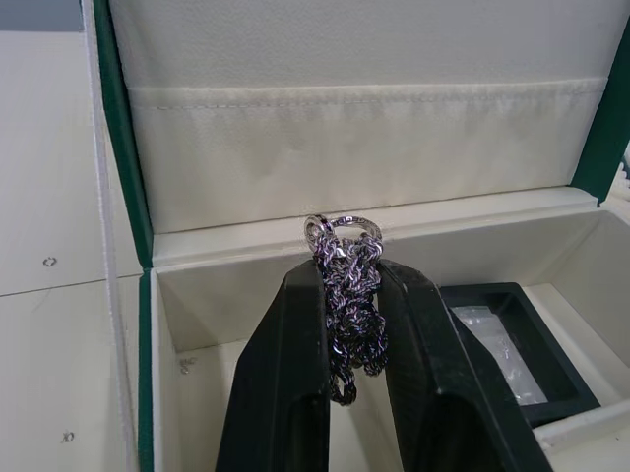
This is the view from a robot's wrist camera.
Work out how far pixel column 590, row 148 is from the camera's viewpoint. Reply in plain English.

The distance from the camera to pixel column 590, row 148 is 194mm.

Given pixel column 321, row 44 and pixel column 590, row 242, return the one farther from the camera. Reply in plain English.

Between pixel column 321, row 44 and pixel column 590, row 242, the greater distance from the camera belongs to pixel column 590, row 242.

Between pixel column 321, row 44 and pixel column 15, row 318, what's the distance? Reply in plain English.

The direct distance between pixel column 321, row 44 and pixel column 15, row 318 works out to 192mm.

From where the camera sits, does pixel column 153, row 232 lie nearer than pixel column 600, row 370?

yep

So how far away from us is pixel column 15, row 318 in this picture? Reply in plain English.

Pixel column 15, row 318 is at a depth of 188mm.

